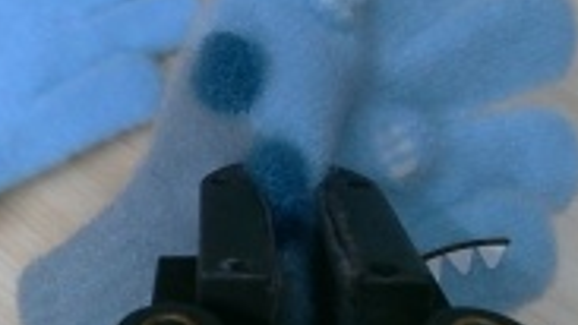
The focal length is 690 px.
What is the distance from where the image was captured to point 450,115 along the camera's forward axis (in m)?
0.10

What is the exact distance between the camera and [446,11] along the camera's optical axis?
9.7cm

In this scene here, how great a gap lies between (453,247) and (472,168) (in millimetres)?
12

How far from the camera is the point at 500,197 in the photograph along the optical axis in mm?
105

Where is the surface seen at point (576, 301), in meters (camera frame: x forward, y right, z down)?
(0.189, 0.075, 0.037)

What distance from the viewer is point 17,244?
0.617 ft

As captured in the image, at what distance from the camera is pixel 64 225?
19.0 cm

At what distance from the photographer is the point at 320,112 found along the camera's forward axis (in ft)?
0.29

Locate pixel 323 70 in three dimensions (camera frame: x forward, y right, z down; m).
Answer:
(0.088, 0.004, -0.012)

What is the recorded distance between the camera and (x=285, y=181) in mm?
86

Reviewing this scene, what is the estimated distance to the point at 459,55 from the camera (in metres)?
0.10

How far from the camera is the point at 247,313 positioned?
0.07m

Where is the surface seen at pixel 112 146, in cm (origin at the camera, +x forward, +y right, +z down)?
(19.6, -5.2, -0.5)
